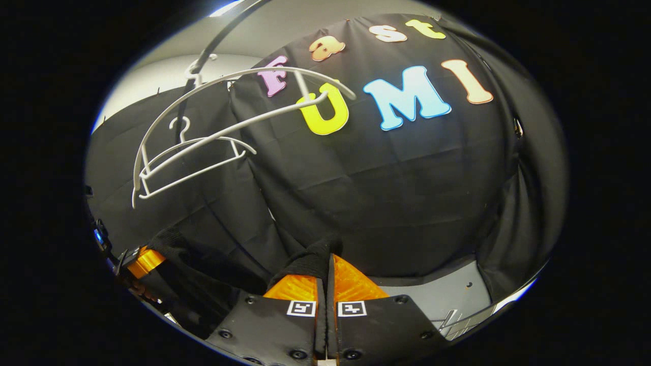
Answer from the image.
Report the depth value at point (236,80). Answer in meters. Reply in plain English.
Seen from the camera, point (236,80) lies at a depth of 0.897 m.
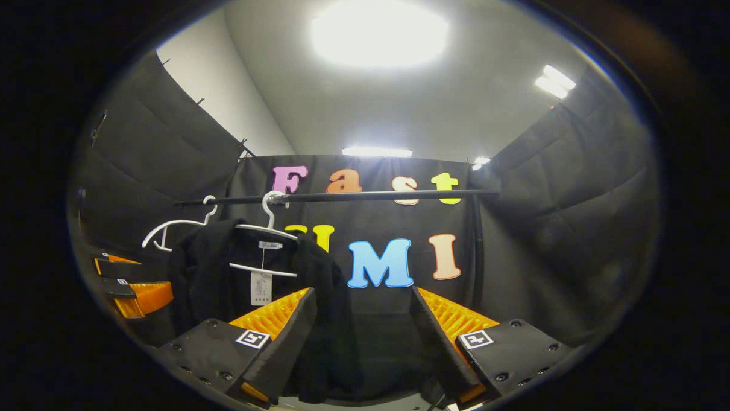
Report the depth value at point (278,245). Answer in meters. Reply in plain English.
Seen from the camera, point (278,245) lies at a depth of 0.384 m.
